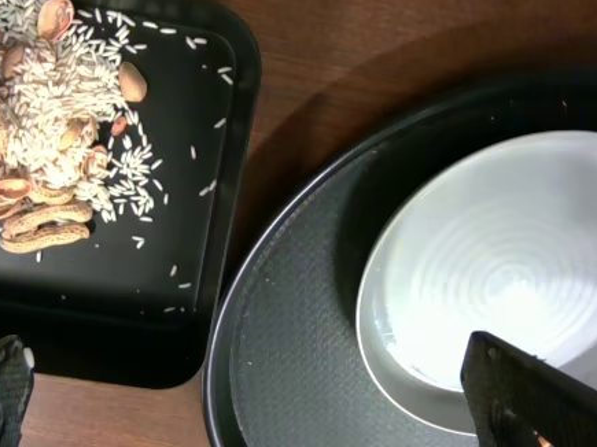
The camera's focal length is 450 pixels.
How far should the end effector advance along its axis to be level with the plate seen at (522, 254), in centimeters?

Around 14.4 centimeters to go.

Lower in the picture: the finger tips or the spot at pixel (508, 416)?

In the picture, the spot at pixel (508, 416) appears lower than the finger tips.

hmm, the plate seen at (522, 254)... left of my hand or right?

Right, I think.

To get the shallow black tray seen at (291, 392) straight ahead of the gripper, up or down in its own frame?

In the end effector's frame, pointing straight at the shallow black tray seen at (291, 392) requires the gripper to move down.

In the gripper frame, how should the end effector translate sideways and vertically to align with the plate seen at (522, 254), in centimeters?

The in-plane displacement from the gripper axis to the plate seen at (522, 254) amounts to 15.6 centimeters right and 6.6 centimeters down.

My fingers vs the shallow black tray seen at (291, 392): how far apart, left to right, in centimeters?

2.7 centimeters right to line up with the shallow black tray seen at (291, 392).

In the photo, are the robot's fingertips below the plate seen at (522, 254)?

Yes.

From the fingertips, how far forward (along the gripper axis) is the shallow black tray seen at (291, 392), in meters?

0.129 meters from the fingertips.

